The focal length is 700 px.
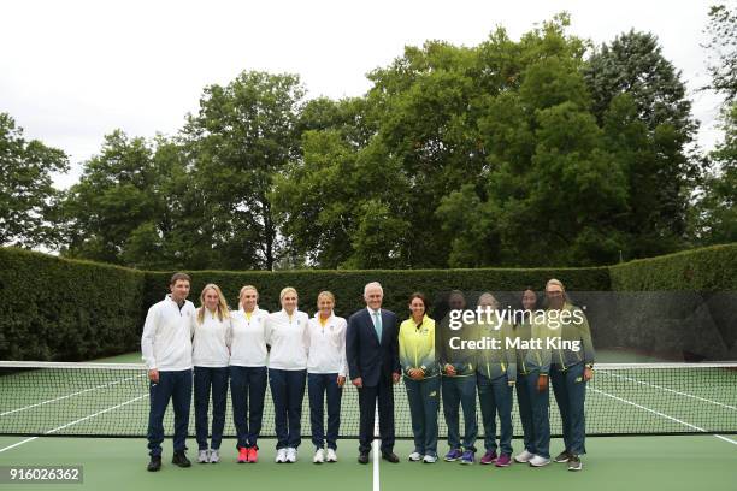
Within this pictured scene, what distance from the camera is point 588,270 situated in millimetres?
25766

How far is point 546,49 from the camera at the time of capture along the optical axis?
32812mm

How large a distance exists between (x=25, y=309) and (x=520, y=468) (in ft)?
43.2

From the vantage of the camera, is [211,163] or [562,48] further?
[211,163]

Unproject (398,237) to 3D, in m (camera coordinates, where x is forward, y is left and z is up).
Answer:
(32.03, -1.36, 0.36)

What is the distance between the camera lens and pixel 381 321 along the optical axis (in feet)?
24.5

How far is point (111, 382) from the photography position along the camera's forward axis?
15.1m

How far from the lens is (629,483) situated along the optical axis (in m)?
6.60

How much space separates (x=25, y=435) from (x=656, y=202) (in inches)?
1111

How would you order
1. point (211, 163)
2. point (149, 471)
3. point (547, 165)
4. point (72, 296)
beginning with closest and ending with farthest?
point (149, 471)
point (72, 296)
point (547, 165)
point (211, 163)

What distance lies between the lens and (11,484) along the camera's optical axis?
652cm

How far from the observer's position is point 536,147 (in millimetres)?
29891

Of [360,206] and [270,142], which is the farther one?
[270,142]

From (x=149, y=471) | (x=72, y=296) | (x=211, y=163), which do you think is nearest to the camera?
(x=149, y=471)

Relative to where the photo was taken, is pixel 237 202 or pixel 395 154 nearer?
pixel 395 154

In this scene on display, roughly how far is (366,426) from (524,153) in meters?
25.0

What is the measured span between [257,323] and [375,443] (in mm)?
2277

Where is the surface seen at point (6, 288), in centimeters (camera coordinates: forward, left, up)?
(1538, 801, -95)

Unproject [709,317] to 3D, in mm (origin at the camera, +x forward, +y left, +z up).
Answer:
(16875, -8285, -1739)

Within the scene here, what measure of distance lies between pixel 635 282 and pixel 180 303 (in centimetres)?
1849

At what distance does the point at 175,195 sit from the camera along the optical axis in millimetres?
41844

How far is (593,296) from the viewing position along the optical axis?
24234 mm

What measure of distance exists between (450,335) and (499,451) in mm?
1567
